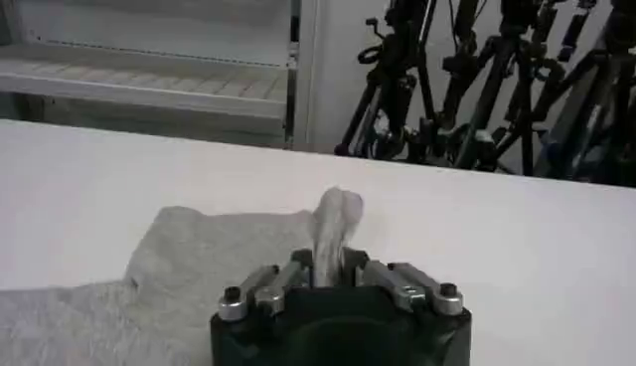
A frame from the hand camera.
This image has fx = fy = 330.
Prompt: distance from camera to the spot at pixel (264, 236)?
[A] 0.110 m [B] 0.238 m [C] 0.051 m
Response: B

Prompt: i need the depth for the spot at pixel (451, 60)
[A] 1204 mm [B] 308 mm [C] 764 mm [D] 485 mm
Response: C

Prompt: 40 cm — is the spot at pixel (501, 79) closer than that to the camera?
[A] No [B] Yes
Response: A

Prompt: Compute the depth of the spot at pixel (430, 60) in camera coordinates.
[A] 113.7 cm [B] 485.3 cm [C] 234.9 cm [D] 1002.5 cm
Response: A

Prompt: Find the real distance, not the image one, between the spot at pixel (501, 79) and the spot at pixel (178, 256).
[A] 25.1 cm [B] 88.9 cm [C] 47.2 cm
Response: B

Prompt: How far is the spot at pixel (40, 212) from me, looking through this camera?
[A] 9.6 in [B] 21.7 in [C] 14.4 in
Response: A

